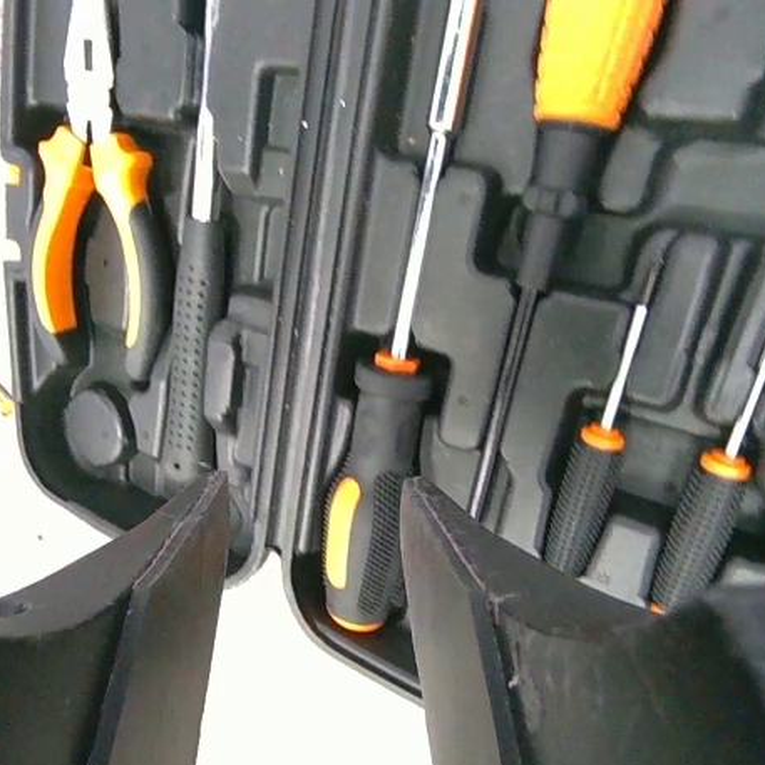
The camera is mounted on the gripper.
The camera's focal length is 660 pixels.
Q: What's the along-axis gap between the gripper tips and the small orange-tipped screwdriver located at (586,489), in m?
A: 0.017 m.
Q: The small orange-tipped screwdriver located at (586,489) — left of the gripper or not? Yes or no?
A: No.
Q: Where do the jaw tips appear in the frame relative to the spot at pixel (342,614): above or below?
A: Above.
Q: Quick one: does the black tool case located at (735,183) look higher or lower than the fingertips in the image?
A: Higher.
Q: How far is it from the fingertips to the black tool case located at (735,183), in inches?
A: 5.1 in.
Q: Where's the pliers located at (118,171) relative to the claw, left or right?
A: Left.
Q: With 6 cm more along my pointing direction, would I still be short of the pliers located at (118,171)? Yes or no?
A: Yes.
